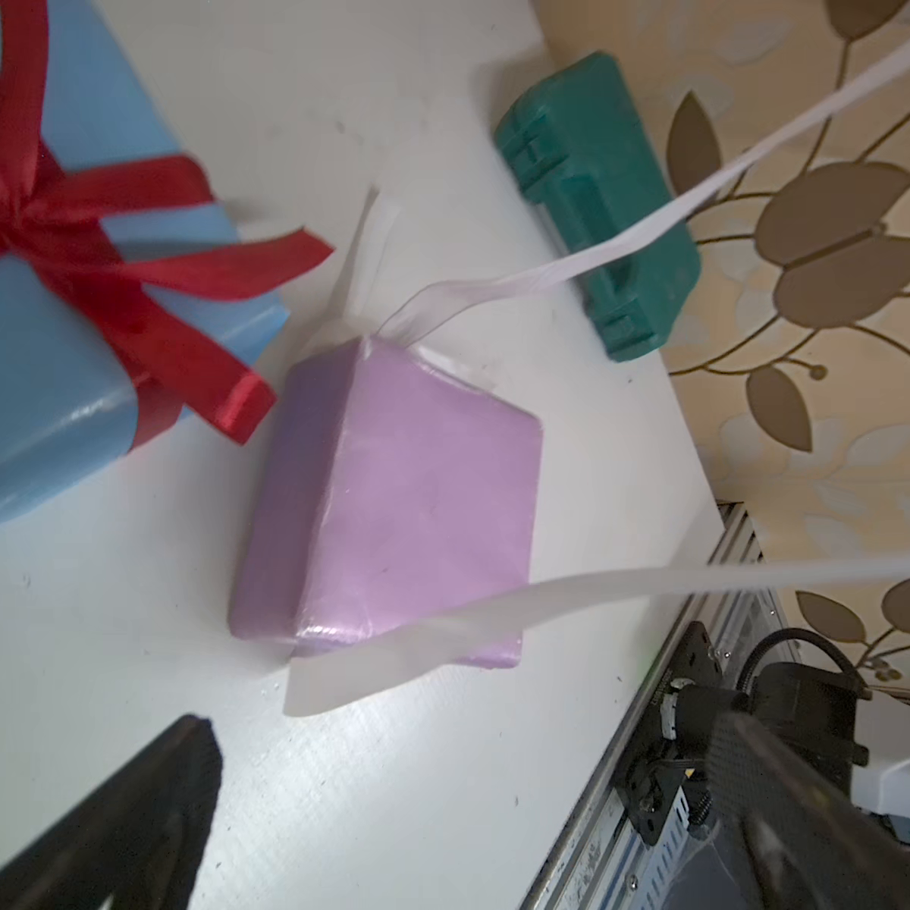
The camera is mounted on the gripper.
- In photo terms, if a rope tied to the red bow is pulled leftwards, does the red bow move away from the centre or toward the centre?
- Away from the centre.
- From the camera's view, which way, left or right, would the gripper need to slide to meet the red bow?
- Left.
